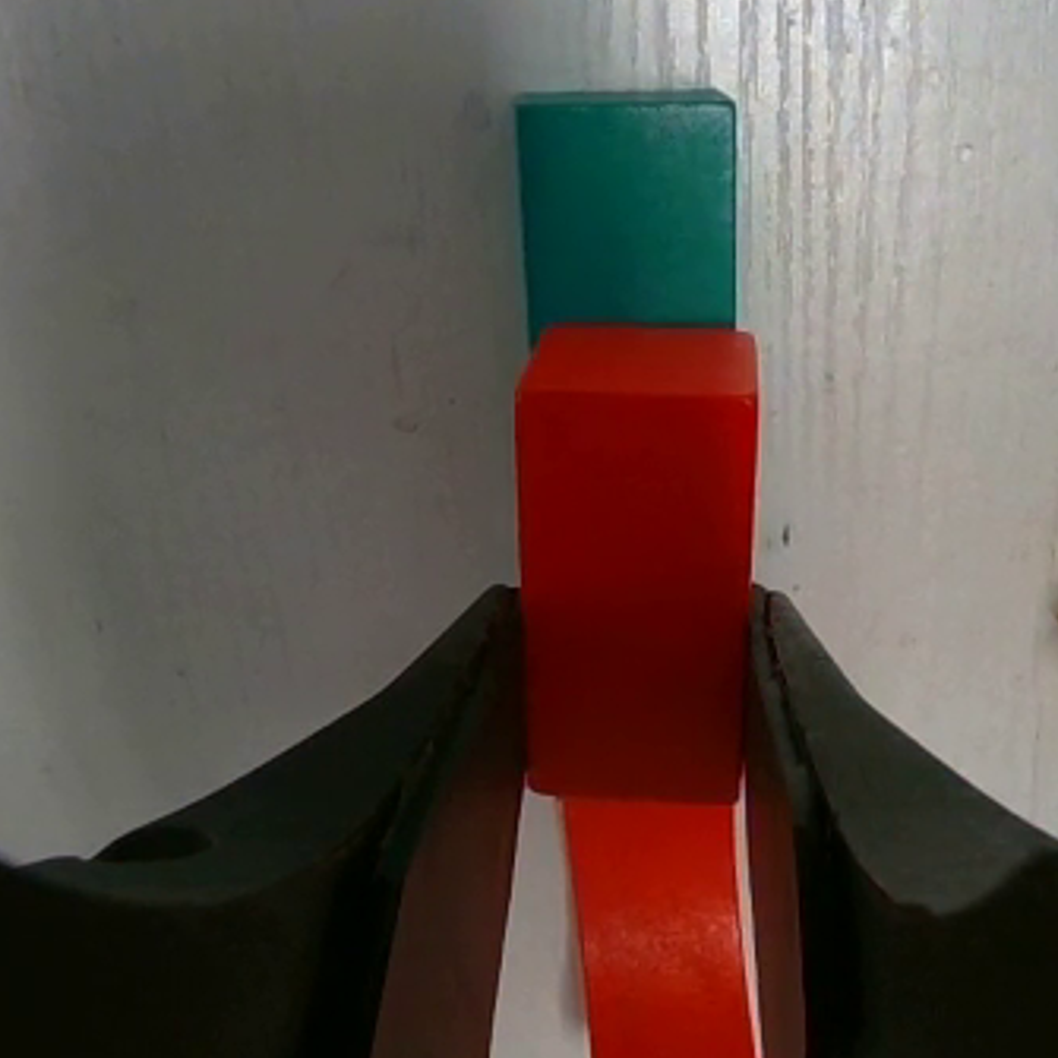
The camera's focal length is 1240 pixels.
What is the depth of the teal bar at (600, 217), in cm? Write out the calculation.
Physical span ≈ 2.5 cm
Opposite edges: (524, 219), (738, 215)
Span in the image = √((738 - 524)² + (219 - 215)²) = 214 px
Distance from the camera = focal length × physical span / span in the image = 1240 × 2.5 / 214 = 14.5 cm
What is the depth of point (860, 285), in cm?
16.3
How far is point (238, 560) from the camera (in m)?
0.166
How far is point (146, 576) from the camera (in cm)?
16.5
